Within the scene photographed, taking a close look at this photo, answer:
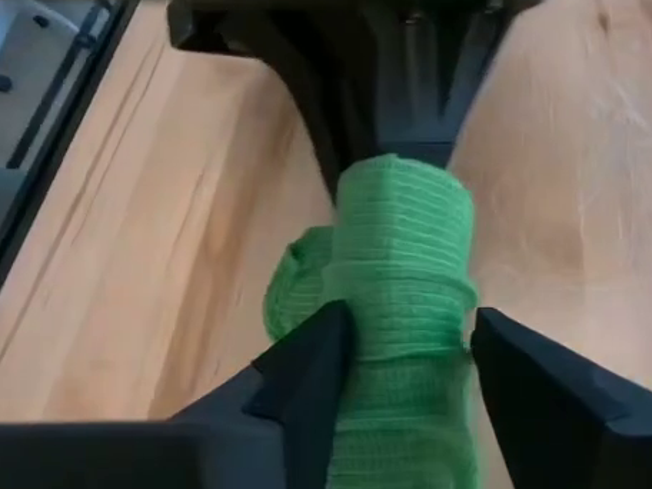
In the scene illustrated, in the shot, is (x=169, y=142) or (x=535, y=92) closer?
(x=535, y=92)

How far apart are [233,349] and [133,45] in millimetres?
163

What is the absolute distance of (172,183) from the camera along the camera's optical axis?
0.178 m

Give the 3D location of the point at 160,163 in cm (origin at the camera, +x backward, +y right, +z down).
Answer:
(-18.4, -6.3, -3.1)

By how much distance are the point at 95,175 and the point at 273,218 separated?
0.089 m

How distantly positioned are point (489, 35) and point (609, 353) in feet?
0.288

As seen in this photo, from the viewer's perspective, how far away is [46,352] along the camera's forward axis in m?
0.166

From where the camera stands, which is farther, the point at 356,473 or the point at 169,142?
the point at 169,142

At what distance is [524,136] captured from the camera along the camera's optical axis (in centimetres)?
13.2

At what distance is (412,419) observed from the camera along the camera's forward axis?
0.094 metres

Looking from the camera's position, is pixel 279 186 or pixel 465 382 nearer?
pixel 465 382

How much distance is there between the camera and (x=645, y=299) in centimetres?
10.3

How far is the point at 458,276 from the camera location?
0.104m

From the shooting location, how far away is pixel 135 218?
17.7 cm

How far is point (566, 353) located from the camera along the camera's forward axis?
0.076 metres

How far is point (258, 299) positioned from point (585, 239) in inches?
3.71

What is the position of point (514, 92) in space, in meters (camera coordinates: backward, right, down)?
(-0.139, 0.059, -0.048)

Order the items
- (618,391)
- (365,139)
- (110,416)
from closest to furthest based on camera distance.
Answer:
(618,391), (365,139), (110,416)

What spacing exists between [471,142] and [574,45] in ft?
0.151

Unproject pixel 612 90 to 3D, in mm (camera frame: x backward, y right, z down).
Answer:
(-127, 84, -45)

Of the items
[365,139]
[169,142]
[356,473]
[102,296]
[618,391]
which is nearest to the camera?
[618,391]

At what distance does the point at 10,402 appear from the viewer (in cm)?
16.3
